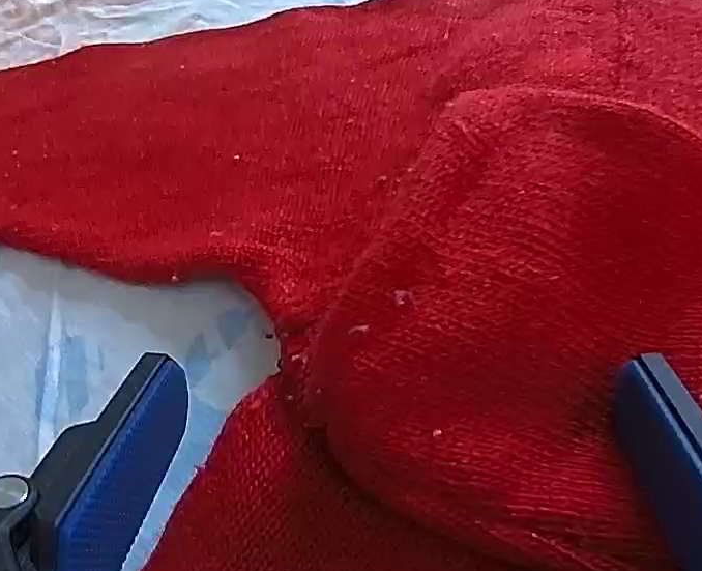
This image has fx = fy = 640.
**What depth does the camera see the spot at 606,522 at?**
Roughly 92 mm.

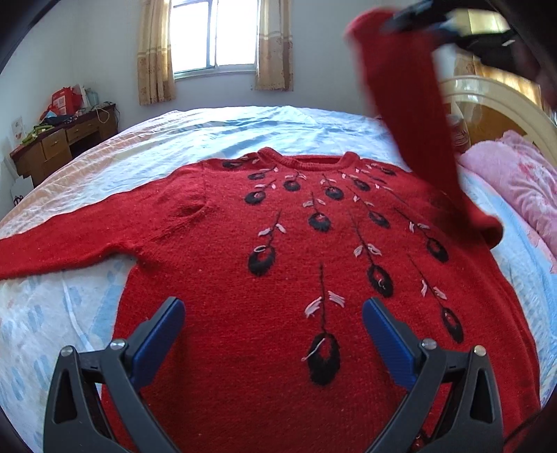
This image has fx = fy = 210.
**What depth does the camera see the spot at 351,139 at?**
Roughly 474 mm.

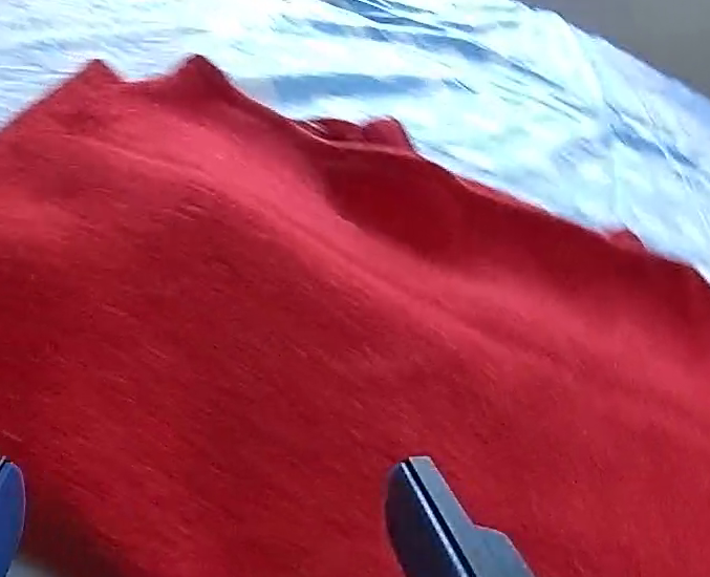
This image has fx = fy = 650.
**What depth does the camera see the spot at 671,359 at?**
Roughly 261 mm.

